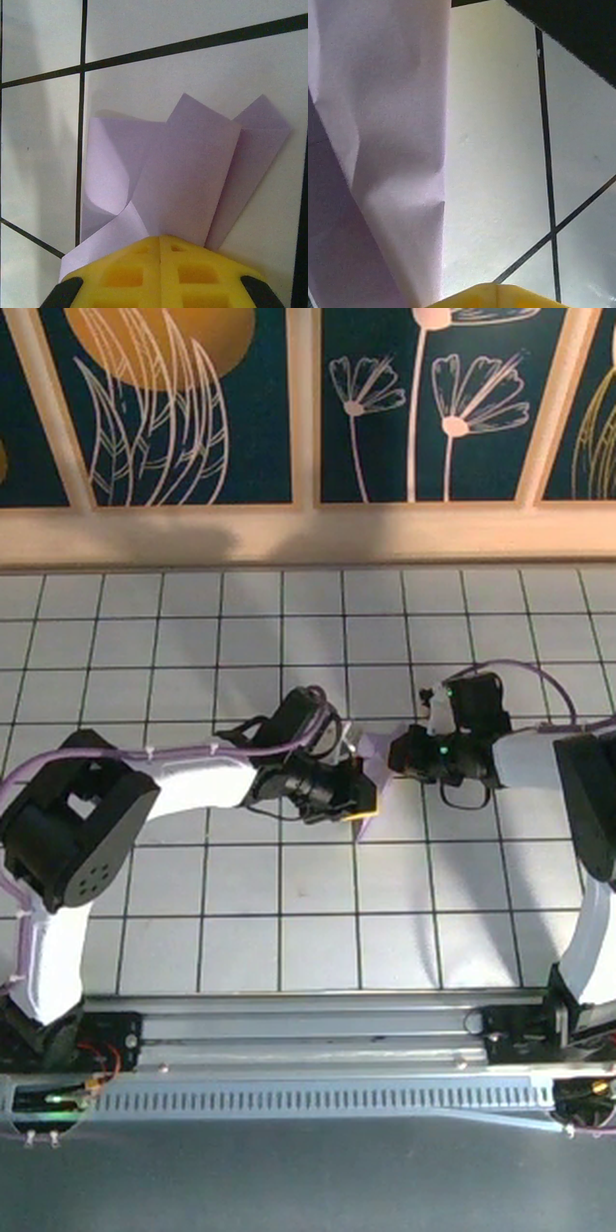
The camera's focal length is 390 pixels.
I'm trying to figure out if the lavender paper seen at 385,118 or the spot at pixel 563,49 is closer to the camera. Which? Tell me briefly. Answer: It's the lavender paper seen at 385,118.
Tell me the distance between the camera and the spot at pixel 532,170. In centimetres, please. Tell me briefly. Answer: Depth: 15.0 centimetres.
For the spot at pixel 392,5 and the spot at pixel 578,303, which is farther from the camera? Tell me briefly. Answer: The spot at pixel 578,303, by depth.
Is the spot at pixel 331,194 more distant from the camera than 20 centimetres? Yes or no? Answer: no
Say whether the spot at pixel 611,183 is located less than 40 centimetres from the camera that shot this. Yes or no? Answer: yes
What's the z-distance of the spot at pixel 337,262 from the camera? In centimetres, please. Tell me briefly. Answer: That's 10.0 centimetres.
